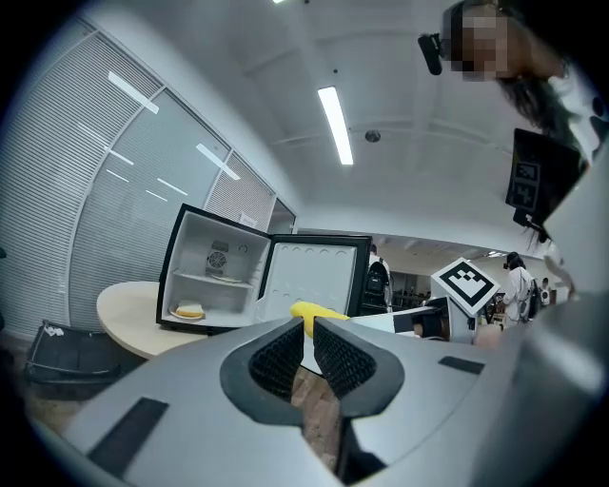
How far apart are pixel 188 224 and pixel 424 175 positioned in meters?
3.877

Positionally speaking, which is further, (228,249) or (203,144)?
(203,144)

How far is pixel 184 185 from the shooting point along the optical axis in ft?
3.738

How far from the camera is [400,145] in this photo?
6.599 ft

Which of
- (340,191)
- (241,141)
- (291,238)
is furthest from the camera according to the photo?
(340,191)

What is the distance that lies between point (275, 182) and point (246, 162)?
732 mm

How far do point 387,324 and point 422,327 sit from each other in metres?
0.038

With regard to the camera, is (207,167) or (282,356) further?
(207,167)

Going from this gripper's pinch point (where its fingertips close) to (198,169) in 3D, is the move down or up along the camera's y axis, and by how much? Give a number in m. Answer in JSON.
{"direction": "up", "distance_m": 0.862}

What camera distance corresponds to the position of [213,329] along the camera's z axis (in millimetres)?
469

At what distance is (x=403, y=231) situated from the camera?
2398 mm

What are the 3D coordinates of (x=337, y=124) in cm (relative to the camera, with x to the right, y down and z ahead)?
(38.6, -147.1, 143.7)

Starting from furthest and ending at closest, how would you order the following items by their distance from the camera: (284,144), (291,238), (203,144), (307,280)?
(284,144) > (203,144) > (291,238) > (307,280)

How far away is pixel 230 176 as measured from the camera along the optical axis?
165.1cm

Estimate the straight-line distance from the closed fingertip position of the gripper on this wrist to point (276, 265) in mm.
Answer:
482

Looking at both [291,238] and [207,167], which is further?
[207,167]

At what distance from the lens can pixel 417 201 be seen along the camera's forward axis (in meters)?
2.398

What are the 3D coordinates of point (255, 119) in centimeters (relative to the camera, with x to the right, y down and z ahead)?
(-79.8, -198.7, 179.1)

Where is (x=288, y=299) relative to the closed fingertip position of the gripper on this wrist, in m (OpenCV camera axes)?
(-0.069, 0.147, 0.391)

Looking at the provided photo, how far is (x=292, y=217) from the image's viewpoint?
3327mm

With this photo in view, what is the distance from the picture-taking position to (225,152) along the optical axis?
4.955ft

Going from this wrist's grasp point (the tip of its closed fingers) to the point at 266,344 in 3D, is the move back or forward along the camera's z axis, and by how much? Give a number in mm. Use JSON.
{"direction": "back", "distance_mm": 44}

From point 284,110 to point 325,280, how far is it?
9.267 ft

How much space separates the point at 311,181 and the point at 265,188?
1678mm

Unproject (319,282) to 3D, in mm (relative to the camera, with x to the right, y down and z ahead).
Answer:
(44, 126, 454)

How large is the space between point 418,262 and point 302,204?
3.432 metres

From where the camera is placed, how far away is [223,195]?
63.00 inches
